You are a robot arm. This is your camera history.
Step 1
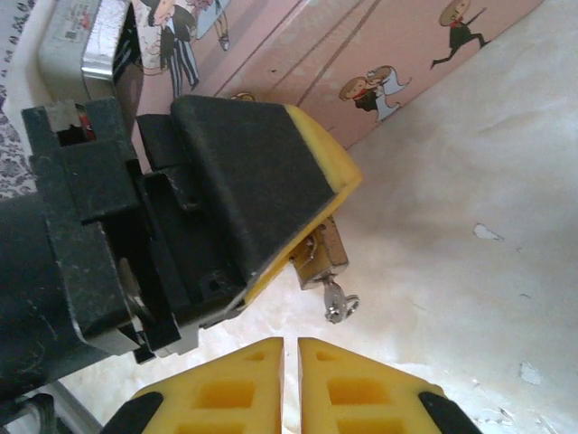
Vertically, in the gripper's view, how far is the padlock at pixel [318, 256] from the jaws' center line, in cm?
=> up by 0.6
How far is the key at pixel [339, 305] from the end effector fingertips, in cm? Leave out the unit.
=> 5.0
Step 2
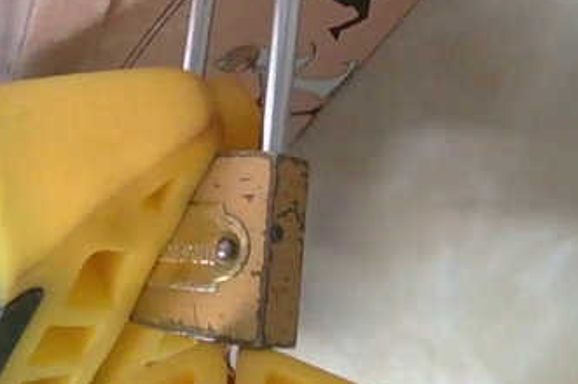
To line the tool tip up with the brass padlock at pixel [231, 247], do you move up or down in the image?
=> up
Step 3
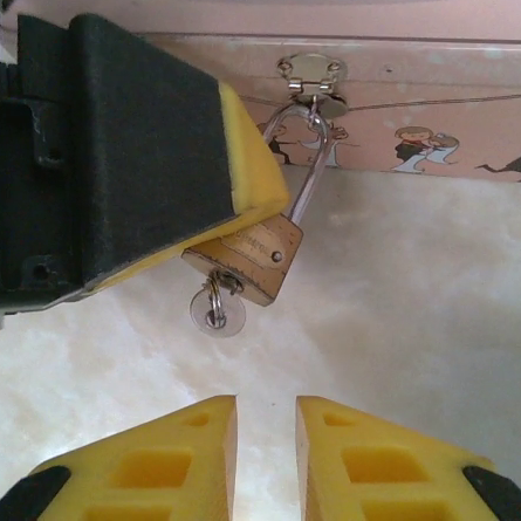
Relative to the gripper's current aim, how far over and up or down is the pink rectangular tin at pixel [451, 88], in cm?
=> right by 5.8, then up by 5.4
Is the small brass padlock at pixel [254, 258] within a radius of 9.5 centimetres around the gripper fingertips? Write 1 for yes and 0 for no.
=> 1
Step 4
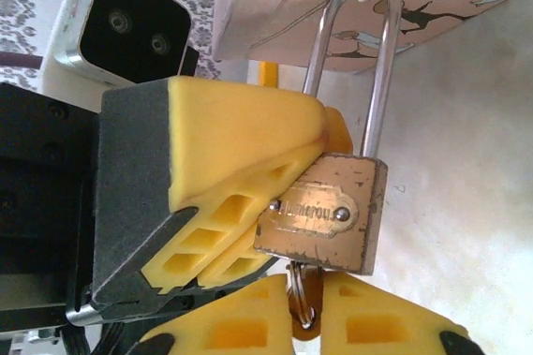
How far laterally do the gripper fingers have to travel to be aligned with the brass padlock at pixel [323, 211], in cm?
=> right by 0.5
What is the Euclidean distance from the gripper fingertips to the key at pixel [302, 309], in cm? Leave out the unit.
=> 1.2
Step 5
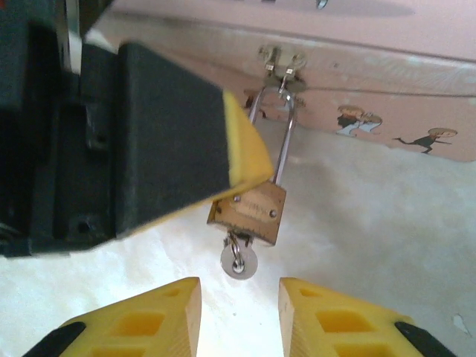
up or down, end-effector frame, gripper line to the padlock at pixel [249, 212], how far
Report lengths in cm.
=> up by 1.0
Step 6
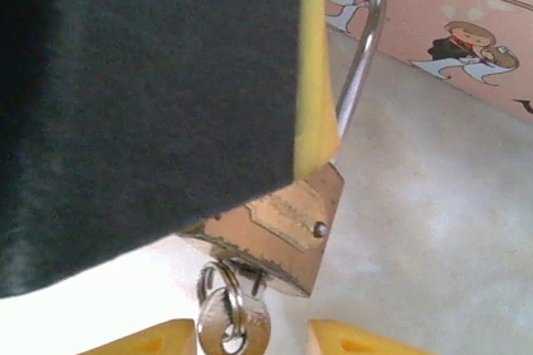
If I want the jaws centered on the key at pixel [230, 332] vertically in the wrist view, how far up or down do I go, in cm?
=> up by 0.6
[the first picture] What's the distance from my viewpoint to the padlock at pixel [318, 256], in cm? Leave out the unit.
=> 12.7
